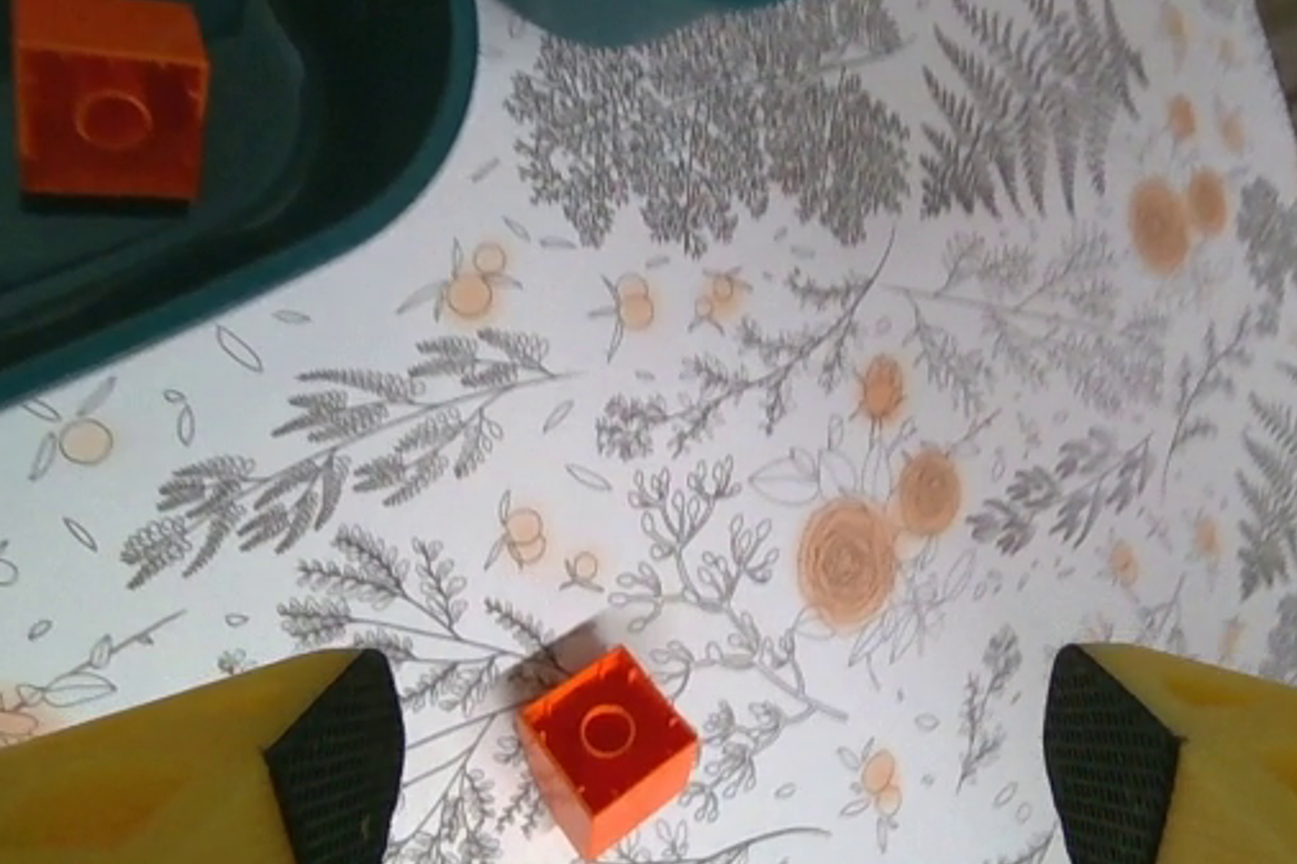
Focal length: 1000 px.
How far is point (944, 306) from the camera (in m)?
0.344
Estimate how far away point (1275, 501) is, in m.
0.442
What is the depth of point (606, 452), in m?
0.269
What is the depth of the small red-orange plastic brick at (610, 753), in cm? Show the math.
Physical size ≈ 3.7 cm
Endpoints: (563, 682), (651, 814)
Size in pixels = sqrt((651 - 563)^2 + (814 - 682)^2) = 159 px
Depth = focal length * physical size / size in pixels = 1000 * 3.7 / 159 = 23.3 cm
